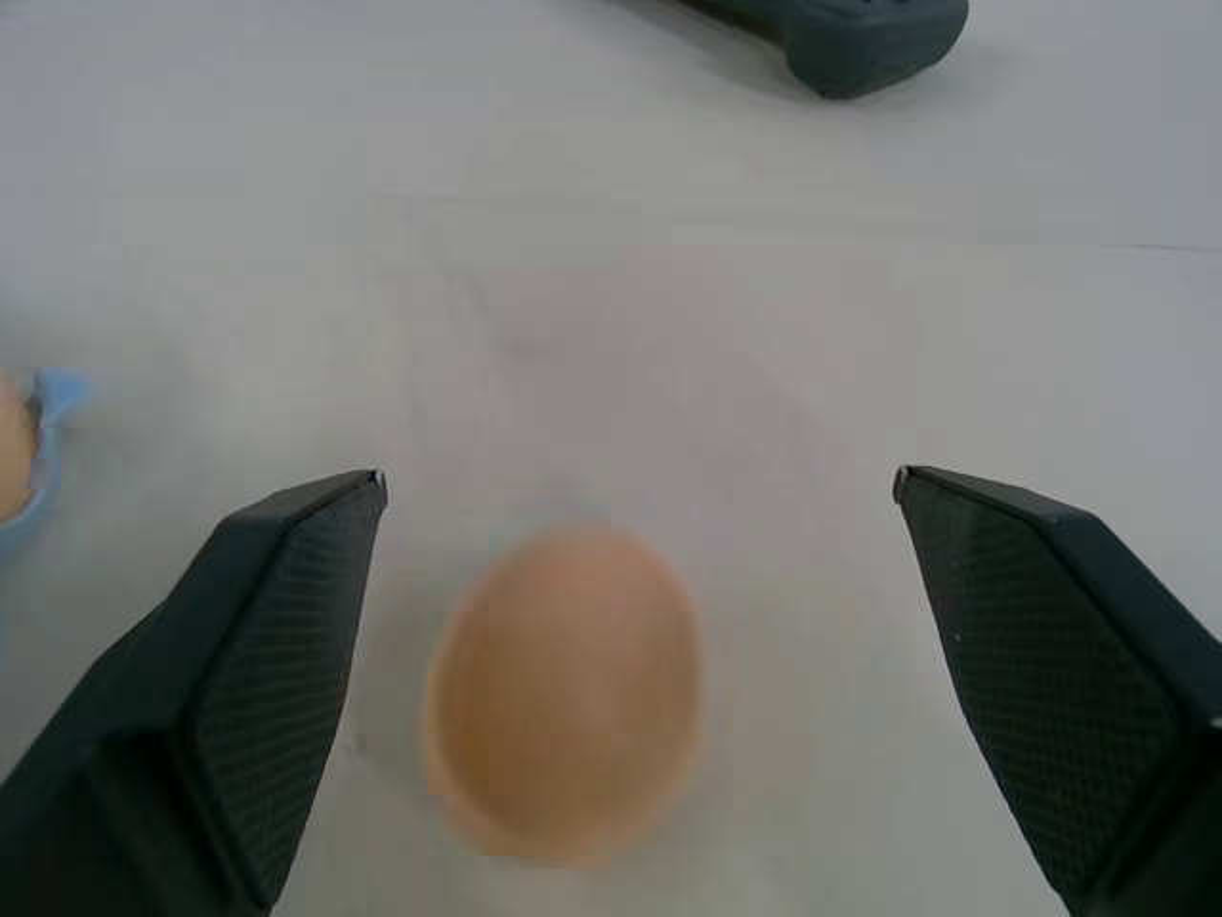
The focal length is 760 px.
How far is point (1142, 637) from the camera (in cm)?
6.0
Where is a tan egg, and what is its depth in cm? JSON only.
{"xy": [562, 698], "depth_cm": 11.8}
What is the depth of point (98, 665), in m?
0.059
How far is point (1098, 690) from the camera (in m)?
0.063
